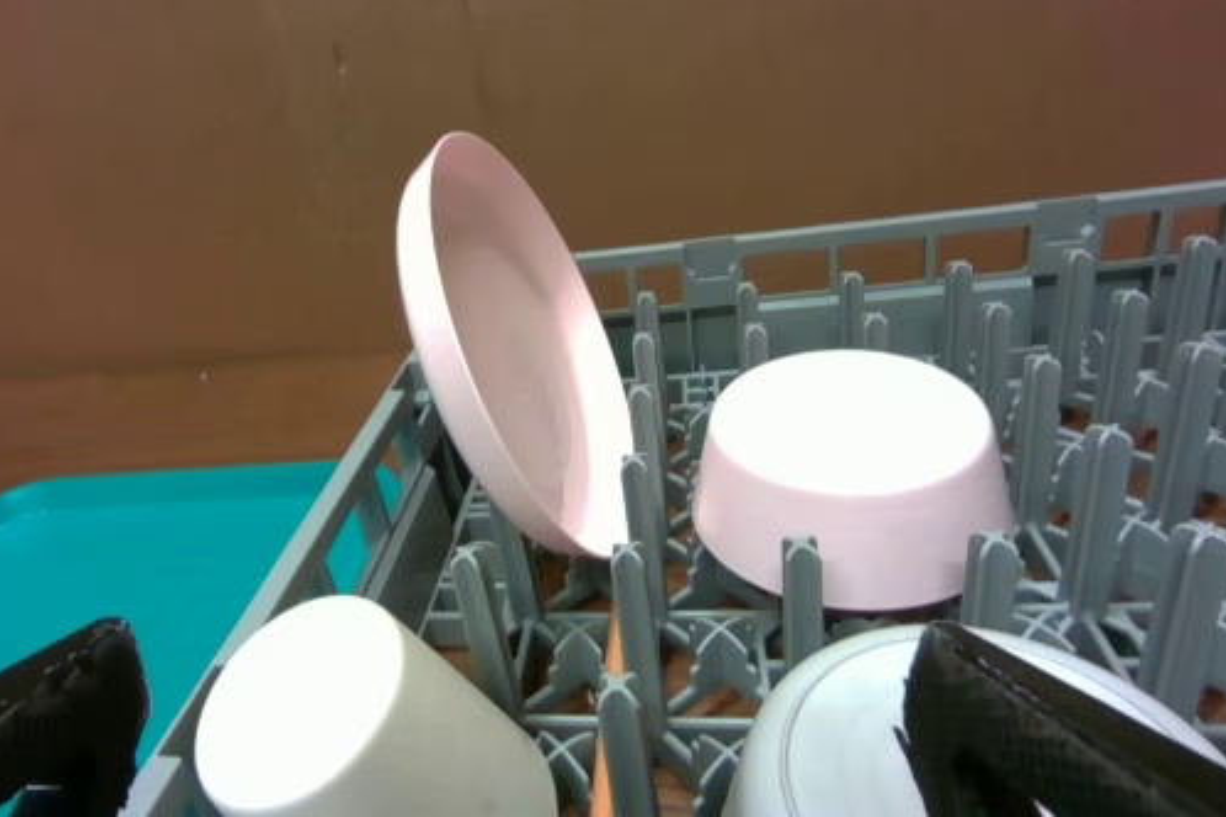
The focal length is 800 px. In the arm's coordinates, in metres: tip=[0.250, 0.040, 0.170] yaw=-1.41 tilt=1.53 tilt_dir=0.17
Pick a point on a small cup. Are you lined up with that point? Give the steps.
Small cup: pixel (360, 719)
Where the gripper would land, going straight down: below the image
Gap right in the image ~ -0.048 m
Gap up in the image ~ 0.052 m
Image right, in the arm's axes = (cos(yaw), sin(yaw)) = (cos(-1.41), sin(-1.41)) = (0.160, -0.987)
Image up, in the arm's axes = (-sin(yaw), cos(yaw)) = (0.987, 0.160)
Move = gap right * image right + gap up * image up = -0.048 * (0.160, -0.987) + 0.052 * (0.987, 0.160) = (0.044, 0.056) m
Target = tip + move = (0.250, 0.040) + (0.044, 0.056) = (0.294, 0.096) m
Length of the move = sqrt(0.044**2 + 0.056**2) = 0.071 m
Lined up (within 0.02 m)? 0.071 >= 0.02, so no
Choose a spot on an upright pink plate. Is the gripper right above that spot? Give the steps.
Upright pink plate: pixel (508, 338)
Where the gripper would land, going straight down: below the image
Gap right in the image ~ -0.021 m
Gap up in the image ~ 0.253 m
Image right, in the arm's axes = (cos(yaw), sin(yaw)) = (cos(-1.41), sin(-1.41)) = (0.160, -0.987)
Image up, in the arm's axes = (-sin(yaw), cos(yaw)) = (0.987, 0.160)
Move = gap right * image right + gap up * image up = -0.021 * (0.160, -0.987) + 0.253 * (0.987, 0.160) = (0.246, 0.061) m
Target = tip + move = (0.250, 0.040) + (0.246, 0.061) = (0.496, 0.101) m
Length of the move = sqrt(0.246**2 + 0.061**2) = 0.253 m
Lined up (within 0.02 m)? 0.253 >= 0.02, so no
